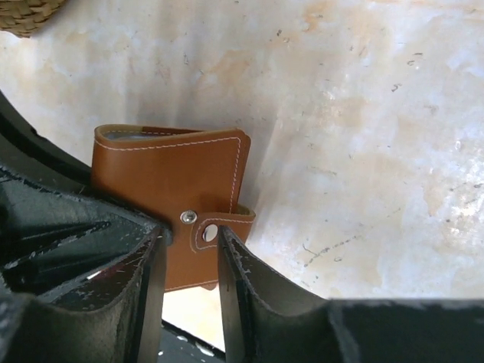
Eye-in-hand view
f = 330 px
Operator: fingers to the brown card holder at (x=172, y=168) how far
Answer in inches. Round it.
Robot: ~1 in.
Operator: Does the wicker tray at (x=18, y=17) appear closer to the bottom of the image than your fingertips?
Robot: No.
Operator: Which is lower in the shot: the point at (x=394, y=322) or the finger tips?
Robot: The point at (x=394, y=322).
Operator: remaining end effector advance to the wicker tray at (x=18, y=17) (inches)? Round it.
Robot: ~5 in.
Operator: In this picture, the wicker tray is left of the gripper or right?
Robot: Left.
